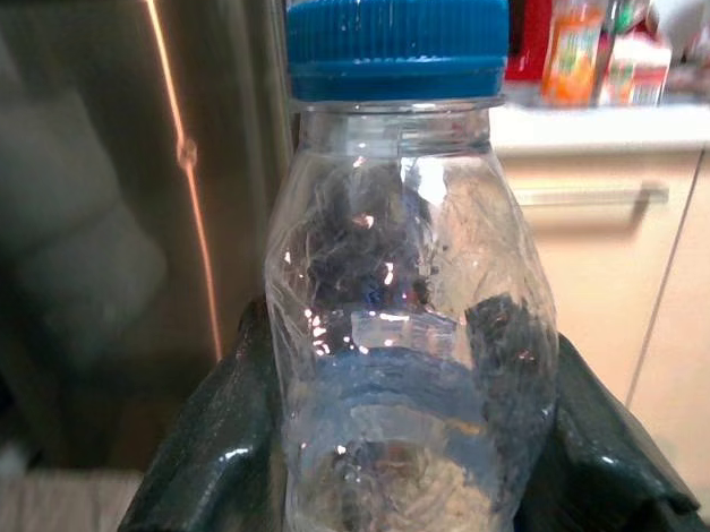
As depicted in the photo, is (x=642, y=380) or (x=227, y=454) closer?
(x=227, y=454)

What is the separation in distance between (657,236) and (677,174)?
0.082 meters

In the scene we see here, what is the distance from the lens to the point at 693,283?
62.7cm

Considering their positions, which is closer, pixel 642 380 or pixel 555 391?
pixel 555 391

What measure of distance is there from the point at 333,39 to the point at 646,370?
0.803 meters

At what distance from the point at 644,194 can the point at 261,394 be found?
633 mm

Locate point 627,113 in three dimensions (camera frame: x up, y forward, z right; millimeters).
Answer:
(188, 567, 337)

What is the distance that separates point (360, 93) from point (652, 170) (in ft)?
2.009

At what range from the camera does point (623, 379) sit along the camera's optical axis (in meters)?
0.711

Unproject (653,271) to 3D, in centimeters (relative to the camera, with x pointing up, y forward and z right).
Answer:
(-0.7, 61.9, 40.3)

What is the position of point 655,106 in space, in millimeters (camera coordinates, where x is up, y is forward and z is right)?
(200, 576, 376)

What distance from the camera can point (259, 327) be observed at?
76mm

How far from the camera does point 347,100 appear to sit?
2.51 inches

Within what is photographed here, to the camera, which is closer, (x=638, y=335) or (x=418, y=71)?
(x=418, y=71)

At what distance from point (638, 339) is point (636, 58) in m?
0.384

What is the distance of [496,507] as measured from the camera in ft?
0.230

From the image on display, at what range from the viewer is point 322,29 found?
0.061m

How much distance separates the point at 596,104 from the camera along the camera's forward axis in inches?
22.58

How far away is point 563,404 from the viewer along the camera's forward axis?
0.063 meters

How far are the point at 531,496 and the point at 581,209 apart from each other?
0.579 metres

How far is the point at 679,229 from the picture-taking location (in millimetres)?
591
